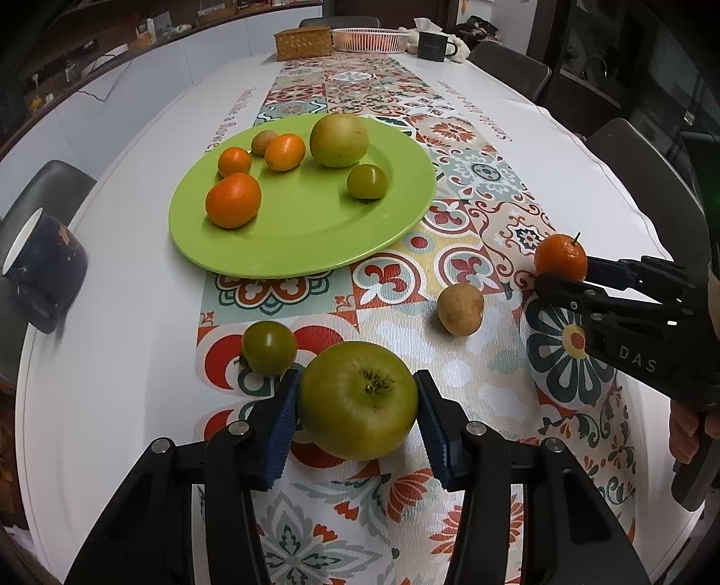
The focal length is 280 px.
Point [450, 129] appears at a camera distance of 28 centimeters.
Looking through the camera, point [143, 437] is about 12 centimeters away.
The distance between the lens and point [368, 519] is 11 centimeters.
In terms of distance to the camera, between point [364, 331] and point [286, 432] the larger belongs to point [364, 331].
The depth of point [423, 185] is 19 centimeters.
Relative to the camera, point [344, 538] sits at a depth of 10 centimeters.
